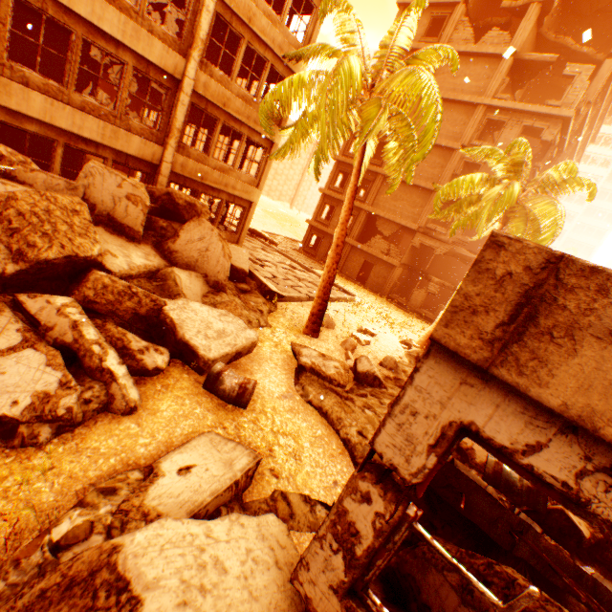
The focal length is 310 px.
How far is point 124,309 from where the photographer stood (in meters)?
5.82

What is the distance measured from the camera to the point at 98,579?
2223 millimetres

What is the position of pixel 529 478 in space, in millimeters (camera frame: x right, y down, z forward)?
(1199, 927, 1644)

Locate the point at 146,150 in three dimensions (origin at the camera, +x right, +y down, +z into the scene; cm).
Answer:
(-583, -569, 1120)

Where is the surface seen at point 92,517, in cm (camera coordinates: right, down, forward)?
(-210, 208, 300)

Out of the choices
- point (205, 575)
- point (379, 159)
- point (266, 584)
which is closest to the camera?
point (205, 575)

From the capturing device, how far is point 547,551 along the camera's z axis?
336cm

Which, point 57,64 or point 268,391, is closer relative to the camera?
point 268,391

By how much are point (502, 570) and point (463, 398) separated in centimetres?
203

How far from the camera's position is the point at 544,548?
335cm

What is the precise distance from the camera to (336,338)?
10680mm

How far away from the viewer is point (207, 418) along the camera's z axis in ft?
16.3

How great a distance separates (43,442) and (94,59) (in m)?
18.5

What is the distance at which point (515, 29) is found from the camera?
26188 millimetres

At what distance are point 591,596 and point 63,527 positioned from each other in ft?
18.1

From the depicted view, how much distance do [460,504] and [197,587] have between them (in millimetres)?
2418

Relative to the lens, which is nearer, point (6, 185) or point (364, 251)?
point (6, 185)

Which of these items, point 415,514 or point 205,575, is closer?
point 415,514

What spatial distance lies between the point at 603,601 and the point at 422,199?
2443 cm

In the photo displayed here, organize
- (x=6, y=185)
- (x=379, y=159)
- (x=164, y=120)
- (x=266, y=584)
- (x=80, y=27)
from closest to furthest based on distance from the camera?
(x=266, y=584) → (x=6, y=185) → (x=80, y=27) → (x=164, y=120) → (x=379, y=159)

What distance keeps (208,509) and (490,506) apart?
3.10m

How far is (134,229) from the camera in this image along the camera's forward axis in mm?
7570

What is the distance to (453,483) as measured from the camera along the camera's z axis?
341cm
